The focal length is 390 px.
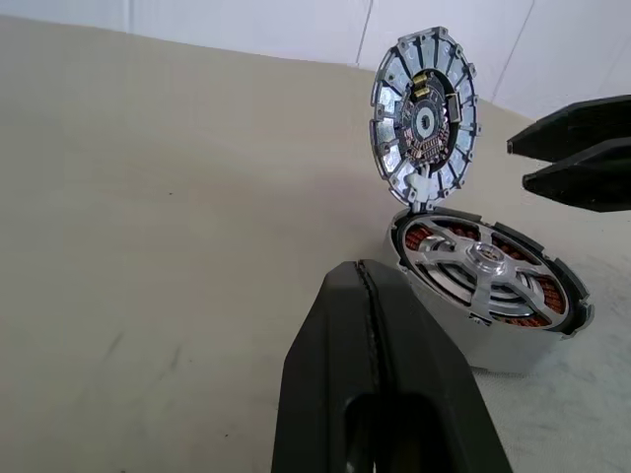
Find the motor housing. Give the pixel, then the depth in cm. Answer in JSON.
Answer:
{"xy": [512, 348], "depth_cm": 15.2}

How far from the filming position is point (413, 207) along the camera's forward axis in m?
0.196

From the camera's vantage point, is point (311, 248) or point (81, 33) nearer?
point (311, 248)

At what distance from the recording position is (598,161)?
0.490 ft

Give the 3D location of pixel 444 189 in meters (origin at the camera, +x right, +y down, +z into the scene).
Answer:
(0.068, -0.026, 0.211)

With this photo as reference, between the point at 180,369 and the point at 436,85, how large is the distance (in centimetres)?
17.4

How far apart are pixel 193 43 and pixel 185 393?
1.713 ft

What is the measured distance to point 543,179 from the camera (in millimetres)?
164

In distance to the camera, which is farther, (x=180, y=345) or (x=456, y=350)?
(x=180, y=345)

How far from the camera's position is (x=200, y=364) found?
5.42 inches

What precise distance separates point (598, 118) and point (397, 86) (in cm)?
9.0

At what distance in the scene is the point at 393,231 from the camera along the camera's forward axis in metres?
0.184

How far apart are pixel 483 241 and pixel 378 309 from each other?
0.457 feet

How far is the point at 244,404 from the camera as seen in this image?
12.9 centimetres

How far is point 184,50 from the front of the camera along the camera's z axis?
526mm

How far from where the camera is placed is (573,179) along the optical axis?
6.19 inches

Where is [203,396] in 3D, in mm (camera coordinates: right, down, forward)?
(-38, 52, 128)

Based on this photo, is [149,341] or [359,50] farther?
[359,50]
